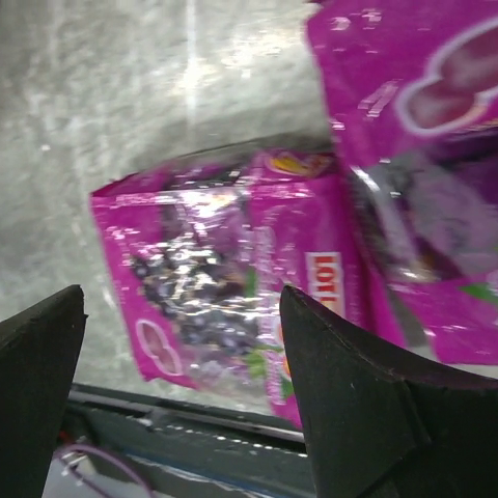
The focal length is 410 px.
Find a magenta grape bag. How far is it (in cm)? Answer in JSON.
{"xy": [206, 232], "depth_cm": 19.5}
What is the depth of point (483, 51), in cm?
11.4
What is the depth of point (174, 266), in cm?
20.8
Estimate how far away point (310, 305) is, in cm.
12.1
